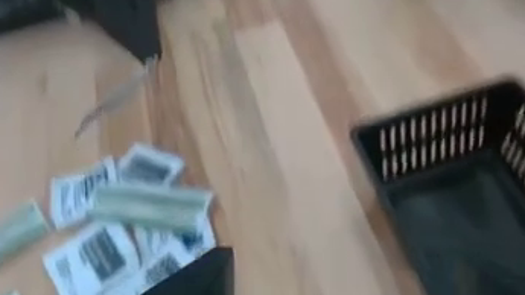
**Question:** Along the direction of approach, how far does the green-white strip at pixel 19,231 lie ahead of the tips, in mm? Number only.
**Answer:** 219

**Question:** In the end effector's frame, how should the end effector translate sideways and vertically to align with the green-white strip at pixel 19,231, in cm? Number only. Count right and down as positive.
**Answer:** -21.0, 10.1

